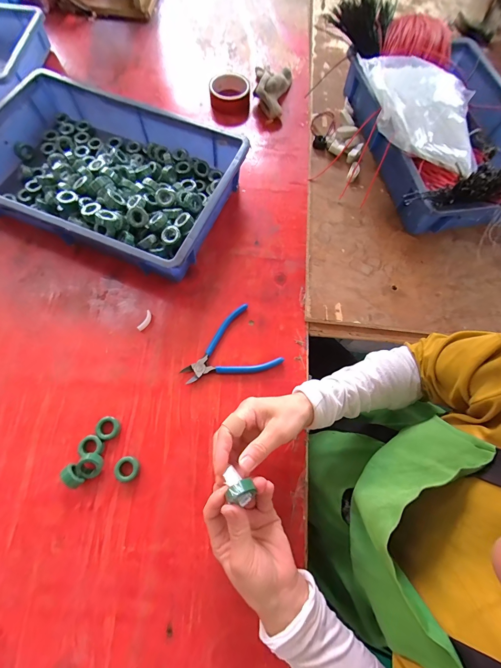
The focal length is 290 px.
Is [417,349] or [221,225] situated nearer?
[417,349]

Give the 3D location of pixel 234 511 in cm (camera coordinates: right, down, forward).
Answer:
(-1.5, 17.1, 28.0)

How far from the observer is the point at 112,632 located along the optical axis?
13.30 inches

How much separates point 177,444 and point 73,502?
14.6 centimetres

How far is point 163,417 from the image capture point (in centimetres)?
42.2

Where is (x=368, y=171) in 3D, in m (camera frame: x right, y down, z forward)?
(0.240, -0.331, 0.589)

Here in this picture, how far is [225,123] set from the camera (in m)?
0.645

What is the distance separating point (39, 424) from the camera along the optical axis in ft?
1.353

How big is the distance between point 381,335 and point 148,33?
91.0cm

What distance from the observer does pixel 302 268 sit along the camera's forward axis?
1.698 feet

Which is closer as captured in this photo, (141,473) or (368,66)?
(141,473)

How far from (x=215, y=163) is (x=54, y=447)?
1.817 ft

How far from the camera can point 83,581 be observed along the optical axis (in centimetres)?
35.3

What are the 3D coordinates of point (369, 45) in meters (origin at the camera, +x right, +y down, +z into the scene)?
(0.241, -0.585, 0.589)

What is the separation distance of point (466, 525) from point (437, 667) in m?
0.107

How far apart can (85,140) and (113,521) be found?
67.5 centimetres

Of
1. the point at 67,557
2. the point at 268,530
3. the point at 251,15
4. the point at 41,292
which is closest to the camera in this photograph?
the point at 268,530

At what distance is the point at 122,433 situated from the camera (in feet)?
1.352

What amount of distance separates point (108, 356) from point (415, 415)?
1.636 ft

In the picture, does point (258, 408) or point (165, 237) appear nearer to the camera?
point (258, 408)

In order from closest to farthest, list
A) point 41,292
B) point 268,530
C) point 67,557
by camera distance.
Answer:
point 268,530, point 67,557, point 41,292

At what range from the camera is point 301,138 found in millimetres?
620

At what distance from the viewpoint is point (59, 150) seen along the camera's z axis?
557 mm
